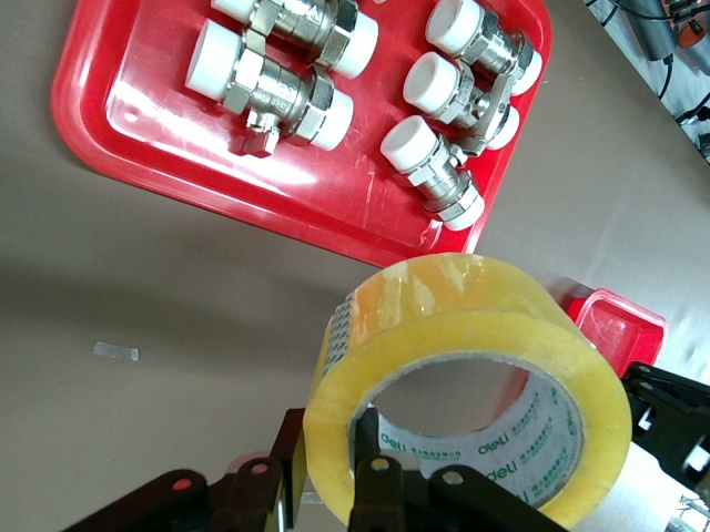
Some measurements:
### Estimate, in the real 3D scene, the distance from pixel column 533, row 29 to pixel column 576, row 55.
approx. 0.10 meters

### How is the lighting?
The scene is well lit, with bright reflections on the shiny red plastic.

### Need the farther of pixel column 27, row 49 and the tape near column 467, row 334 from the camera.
pixel column 27, row 49

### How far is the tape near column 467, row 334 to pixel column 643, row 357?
approx. 0.67 meters

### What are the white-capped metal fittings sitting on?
Tray

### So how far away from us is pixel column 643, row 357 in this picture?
approx. 0.65 meters

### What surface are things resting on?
A smooth grey tabletop

